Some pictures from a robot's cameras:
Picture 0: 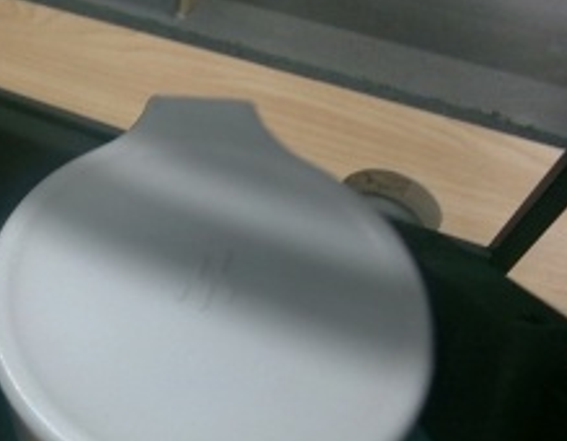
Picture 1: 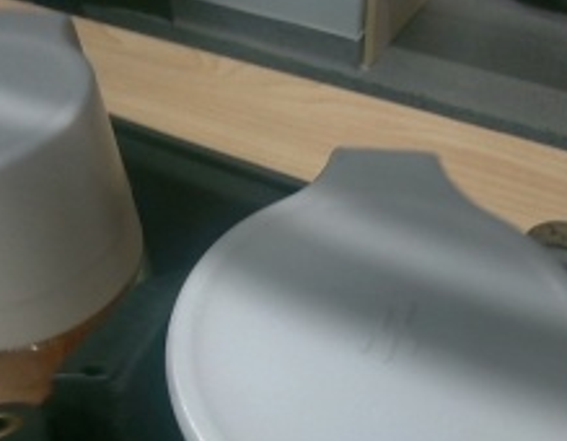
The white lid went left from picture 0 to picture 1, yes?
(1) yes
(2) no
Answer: 2
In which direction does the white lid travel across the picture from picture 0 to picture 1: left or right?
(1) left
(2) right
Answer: 2
